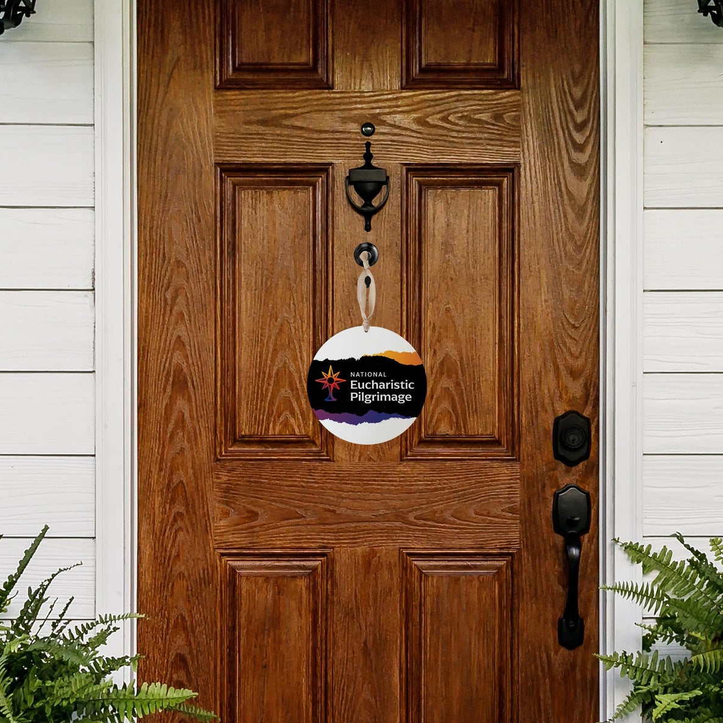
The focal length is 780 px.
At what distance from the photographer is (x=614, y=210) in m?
1.52

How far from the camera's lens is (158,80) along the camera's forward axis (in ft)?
5.15

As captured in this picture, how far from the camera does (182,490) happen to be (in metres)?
1.58

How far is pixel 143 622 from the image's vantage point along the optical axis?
1562 millimetres

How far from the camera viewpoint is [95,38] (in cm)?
150

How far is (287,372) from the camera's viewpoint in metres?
1.59

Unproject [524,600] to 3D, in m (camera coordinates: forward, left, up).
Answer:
(1.58, -0.33, -0.49)

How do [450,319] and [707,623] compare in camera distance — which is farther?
[450,319]

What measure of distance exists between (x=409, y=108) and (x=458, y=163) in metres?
0.15

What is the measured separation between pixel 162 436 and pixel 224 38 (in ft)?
2.67

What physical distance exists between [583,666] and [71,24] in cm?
162

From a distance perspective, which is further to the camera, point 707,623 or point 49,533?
point 49,533

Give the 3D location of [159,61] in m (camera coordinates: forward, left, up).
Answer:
(1.57, 0.41, 0.60)

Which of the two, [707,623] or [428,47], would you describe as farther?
[428,47]

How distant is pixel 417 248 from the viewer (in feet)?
5.21

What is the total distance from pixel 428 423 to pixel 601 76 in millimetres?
775

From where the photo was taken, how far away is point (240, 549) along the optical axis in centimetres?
158

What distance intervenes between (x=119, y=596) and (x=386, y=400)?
0.65m

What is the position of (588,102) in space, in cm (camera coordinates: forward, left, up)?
(157, -46, 52)

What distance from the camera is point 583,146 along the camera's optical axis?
5.17 feet

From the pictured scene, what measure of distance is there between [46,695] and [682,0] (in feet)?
5.53
